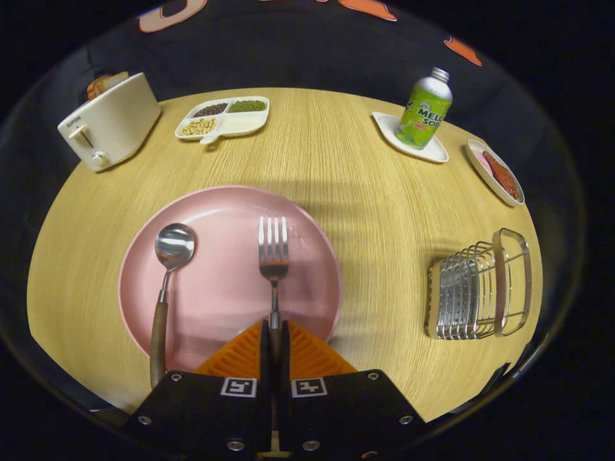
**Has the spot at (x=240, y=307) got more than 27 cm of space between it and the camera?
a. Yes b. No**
b

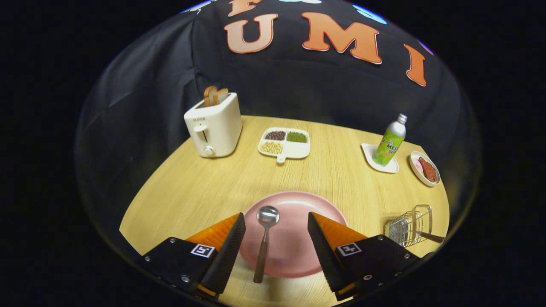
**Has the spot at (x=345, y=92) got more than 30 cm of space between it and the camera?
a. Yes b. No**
a

